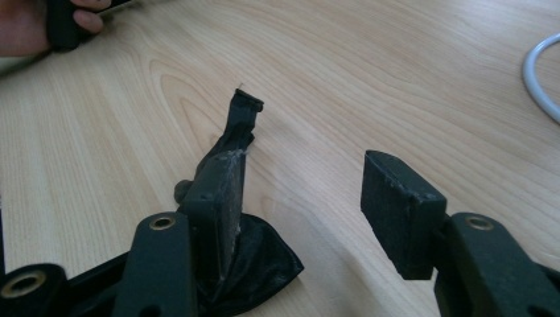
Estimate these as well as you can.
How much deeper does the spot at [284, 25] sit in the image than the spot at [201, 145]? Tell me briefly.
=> It's 7.7 cm farther away.
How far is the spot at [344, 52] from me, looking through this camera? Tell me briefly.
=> Somewhere near 22.5 cm.
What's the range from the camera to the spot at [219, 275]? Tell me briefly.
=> About 7.6 cm.
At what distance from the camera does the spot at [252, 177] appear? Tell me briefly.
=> 16.2 cm or so.
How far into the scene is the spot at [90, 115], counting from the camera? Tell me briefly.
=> Roughly 21.5 cm.
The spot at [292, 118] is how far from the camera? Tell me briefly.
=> Looks like 18.7 cm.
